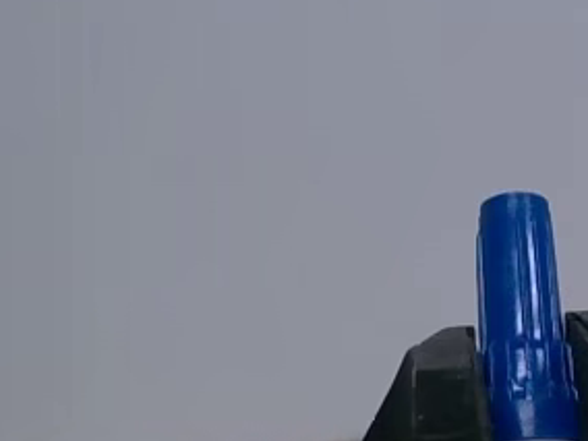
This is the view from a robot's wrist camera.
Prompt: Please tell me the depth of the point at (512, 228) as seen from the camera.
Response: About 101 mm

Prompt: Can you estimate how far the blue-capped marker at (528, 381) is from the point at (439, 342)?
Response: About 11 mm

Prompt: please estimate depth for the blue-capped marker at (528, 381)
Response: About 87 mm

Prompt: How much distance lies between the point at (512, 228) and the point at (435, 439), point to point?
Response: About 40 mm

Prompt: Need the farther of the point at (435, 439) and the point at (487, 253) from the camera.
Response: The point at (487, 253)

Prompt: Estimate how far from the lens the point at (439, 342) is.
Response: About 90 mm

